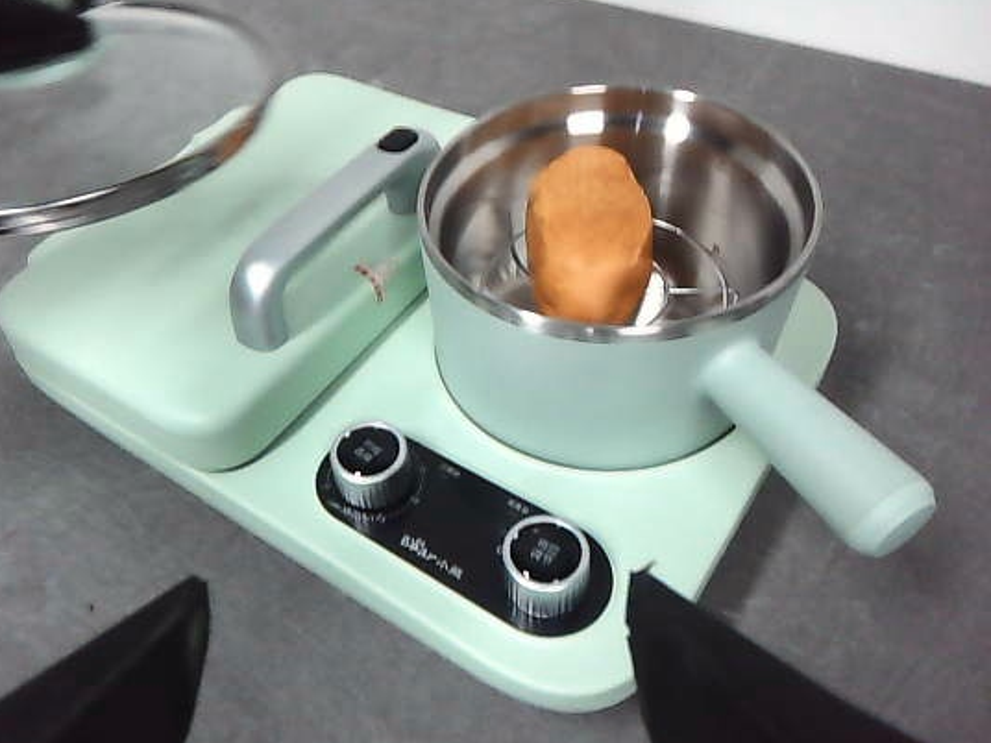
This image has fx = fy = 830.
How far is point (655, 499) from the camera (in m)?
0.346
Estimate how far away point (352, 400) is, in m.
0.392
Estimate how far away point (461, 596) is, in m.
0.323
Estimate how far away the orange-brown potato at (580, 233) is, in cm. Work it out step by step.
Physical size ≈ 5.1 cm
Endpoints: (527, 231), (652, 237)
Apparent size = √((652 − 527)² + (237 − 231)²) = 125 px
Depth = focal length × physical size ÷ apparent size = 830 × 5.1 ÷ 125 = 33.9 cm
